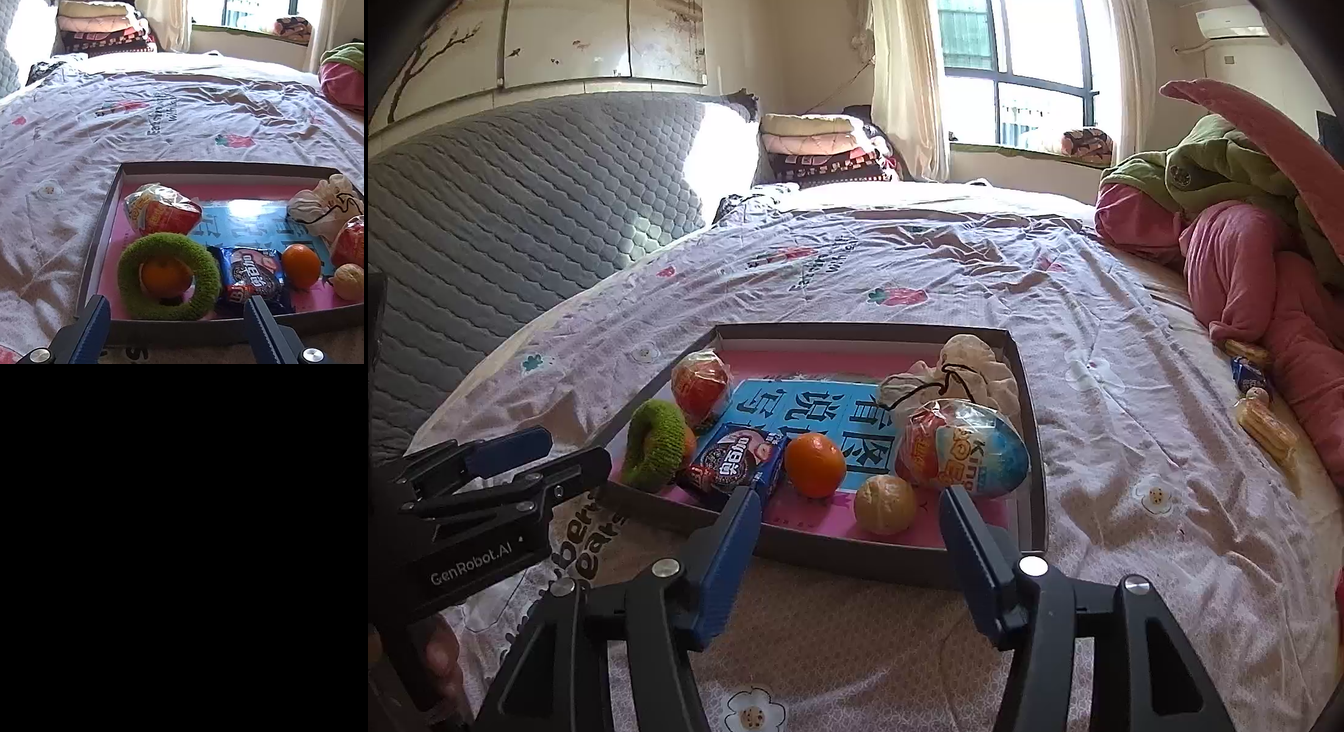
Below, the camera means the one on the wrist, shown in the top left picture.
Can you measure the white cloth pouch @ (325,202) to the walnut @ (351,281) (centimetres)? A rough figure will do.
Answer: 11cm
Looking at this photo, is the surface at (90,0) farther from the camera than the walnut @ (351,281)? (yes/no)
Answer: yes
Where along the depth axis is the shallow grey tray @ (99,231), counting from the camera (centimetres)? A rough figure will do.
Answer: 24cm
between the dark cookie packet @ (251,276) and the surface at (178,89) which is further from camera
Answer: the surface at (178,89)
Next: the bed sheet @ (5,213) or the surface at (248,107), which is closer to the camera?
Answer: the bed sheet @ (5,213)
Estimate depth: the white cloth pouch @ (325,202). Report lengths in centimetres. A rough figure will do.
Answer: 27cm
